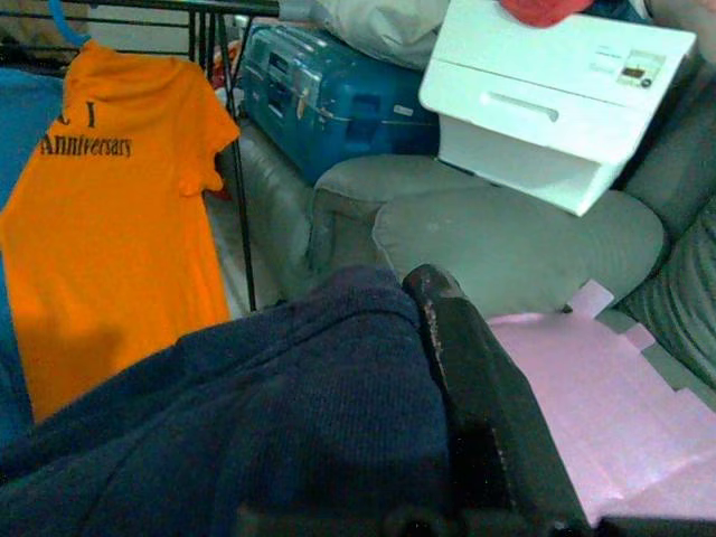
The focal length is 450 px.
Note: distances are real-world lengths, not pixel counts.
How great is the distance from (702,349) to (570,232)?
28.6 centimetres

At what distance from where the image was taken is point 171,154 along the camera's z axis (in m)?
0.61

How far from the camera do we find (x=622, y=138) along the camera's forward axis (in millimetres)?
651

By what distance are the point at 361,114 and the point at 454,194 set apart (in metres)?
0.26

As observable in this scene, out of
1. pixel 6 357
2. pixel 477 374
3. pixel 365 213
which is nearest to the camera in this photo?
pixel 477 374

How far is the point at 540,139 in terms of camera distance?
2.317 ft

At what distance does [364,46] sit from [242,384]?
38.51 inches

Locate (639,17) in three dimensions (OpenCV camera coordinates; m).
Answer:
(0.429, -0.374, 0.676)

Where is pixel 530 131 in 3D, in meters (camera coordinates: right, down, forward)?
(0.277, -0.211, 0.712)

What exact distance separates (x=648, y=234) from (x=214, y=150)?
798 mm

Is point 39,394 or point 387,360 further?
point 39,394

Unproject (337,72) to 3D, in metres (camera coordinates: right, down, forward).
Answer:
(-0.038, -0.371, 0.868)

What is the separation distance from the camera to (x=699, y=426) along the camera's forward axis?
2.095ft

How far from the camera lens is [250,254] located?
1.19m

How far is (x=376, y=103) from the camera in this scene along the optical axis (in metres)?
0.88

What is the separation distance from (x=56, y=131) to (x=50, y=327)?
0.21 m

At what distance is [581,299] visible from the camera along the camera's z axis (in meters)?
0.77

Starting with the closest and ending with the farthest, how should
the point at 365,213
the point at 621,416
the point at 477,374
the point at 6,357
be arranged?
the point at 477,374, the point at 6,357, the point at 621,416, the point at 365,213

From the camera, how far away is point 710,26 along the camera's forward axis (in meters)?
0.66

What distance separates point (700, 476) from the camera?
57.2cm

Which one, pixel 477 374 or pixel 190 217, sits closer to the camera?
pixel 477 374
